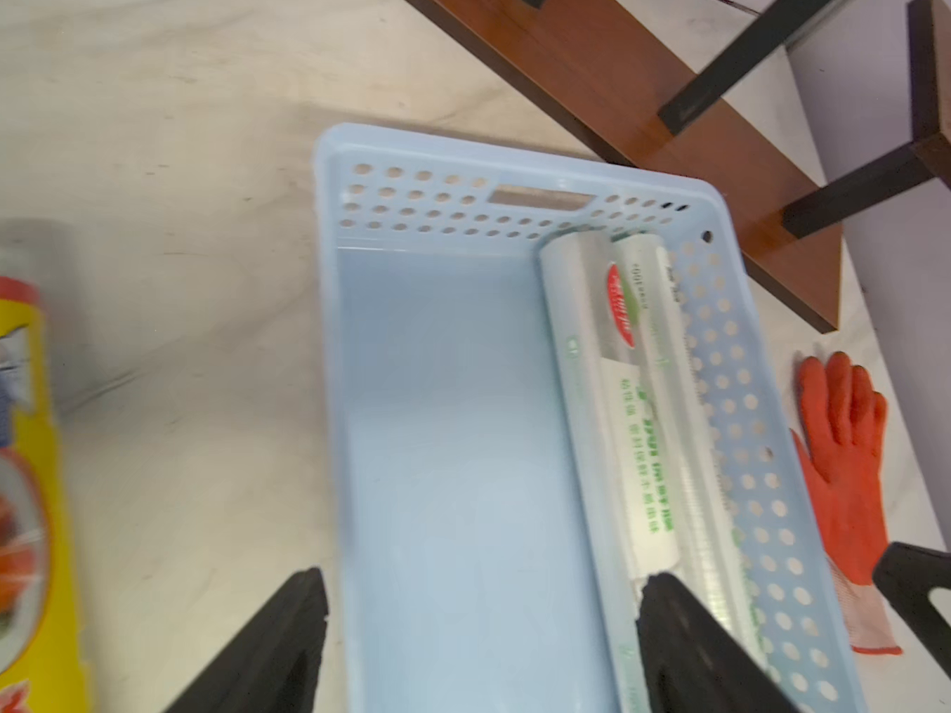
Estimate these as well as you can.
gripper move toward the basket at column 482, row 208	0.5cm to the left; 2.8cm up; 19.7cm forward
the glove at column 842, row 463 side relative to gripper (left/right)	right
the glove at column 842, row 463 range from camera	40.9cm
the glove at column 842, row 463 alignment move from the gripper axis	30.4cm to the right; 19.2cm down
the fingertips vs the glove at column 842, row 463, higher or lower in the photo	lower
